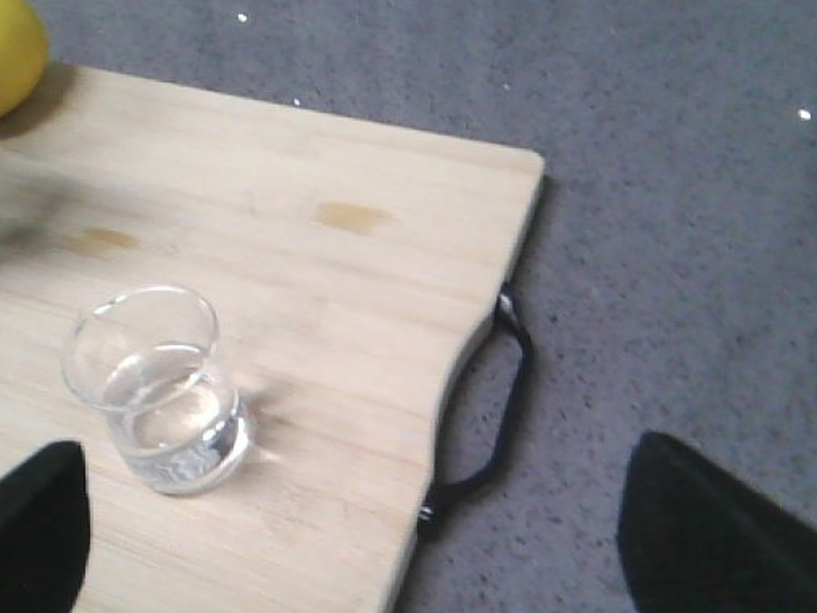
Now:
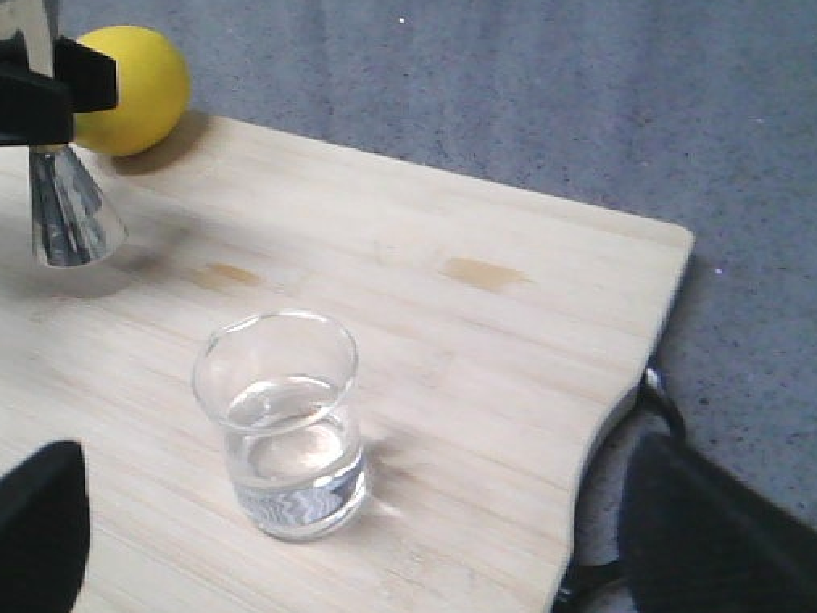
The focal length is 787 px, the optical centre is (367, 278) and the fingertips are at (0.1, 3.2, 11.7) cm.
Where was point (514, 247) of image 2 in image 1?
[380, 186]
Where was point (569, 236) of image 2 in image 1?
[431, 171]
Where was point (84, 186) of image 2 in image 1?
out of view
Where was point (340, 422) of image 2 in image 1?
[215, 382]
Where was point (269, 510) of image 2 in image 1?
[156, 473]
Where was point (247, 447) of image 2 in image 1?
[129, 420]
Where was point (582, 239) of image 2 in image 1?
[443, 173]
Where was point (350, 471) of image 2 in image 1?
[230, 427]
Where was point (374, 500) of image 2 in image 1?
[256, 449]
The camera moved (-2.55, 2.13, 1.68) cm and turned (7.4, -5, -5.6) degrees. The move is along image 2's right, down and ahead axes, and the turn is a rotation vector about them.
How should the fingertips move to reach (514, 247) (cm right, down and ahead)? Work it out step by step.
Same point in image 1: (380, 186)
Lens distortion: small
Without the rotation = (380, 186) rotated by (-7.4, 5, 5.6) degrees = (453, 293)
Disparity in x = 453 - 514 = -61 px
Pixels from centre = 453 - 367 = 86 px
Depth = (focal length * move right - pixels from centre * move ahead) / disparity = (787 * (-2.55) - 86 * 1.68) / (-61) = (-2006.85 - 144.48) / (-61) = -2151.33 / (-61) = 35.3 cm
Right of the camera = (x - centre x) * depth / focal length = (514 - 367) * 35.3 / 787 = 6.6 cm
Down from the camera = (y - centre y) * depth / focal length = (247 - 278) * 35.3 / 787 = -1.4 cm
From the fingertips = (right, down, depth) - fingertips = (6.6, -1.4, 35.3) - (0.1, 3.2, 11.7) = (6.5, -4.6, 23.6) cm
Between the fingers? no
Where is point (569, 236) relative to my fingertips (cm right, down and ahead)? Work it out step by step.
Same point in image 1: (431, 171)
Lens distortion: small
Without the rotation = (431, 171) rotated by (-7.4, 5, 5.6) degrees = (505, 283)
Disparity in x = 505 - 569 = -64 px
Pixels from centre = 505 - 367 = 138 px
Depth = (focal length * move right - pixels from centre * move ahead) / disparity = (787 * (-2.55) - 138 * 1.68) / (-64) = (-2006.85 - 231.84) / (-64) = -2238.69 / (-64) = 35.0 cm
Right of the camera = (x - centre x) * depth / focal length = (569 - 367) * 35.0 / 787 = 9.0 cm
Down from the camera = (y - centre y) * depth / focal length = (236 - 278) * 35.0 / 787 = -1.9 cm
From the fingertips = (right, down, depth) - fingertips = (9.0, -1.9, 35.0) - (0.1, 3.2, 11.7) = (8.9, -5.1, 23.3) cm
Between the fingers? no
